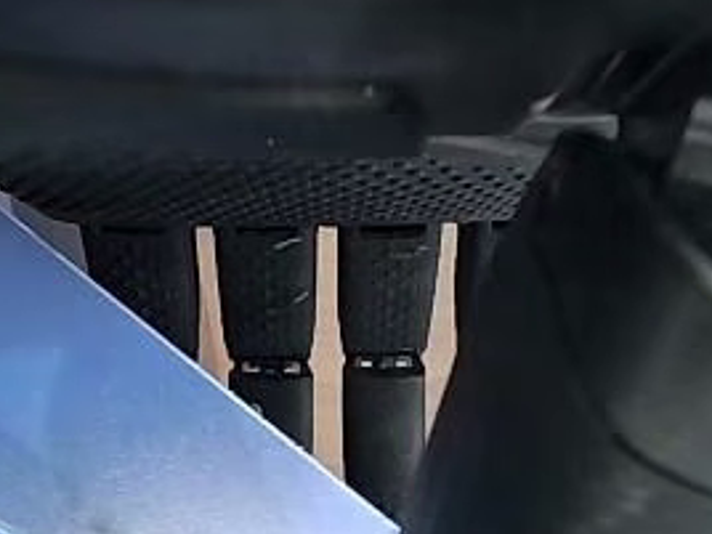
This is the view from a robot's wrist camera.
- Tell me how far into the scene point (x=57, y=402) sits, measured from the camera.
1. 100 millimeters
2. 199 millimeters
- 1. 100 millimeters
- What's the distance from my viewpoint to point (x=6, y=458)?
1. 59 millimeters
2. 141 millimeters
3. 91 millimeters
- 3. 91 millimeters
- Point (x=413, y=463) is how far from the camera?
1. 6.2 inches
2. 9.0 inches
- 1. 6.2 inches
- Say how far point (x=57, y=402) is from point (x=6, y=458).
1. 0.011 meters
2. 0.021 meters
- 1. 0.011 meters
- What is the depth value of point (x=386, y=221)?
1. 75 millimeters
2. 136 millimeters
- 2. 136 millimeters
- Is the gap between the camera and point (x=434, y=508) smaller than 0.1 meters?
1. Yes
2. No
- 1. Yes
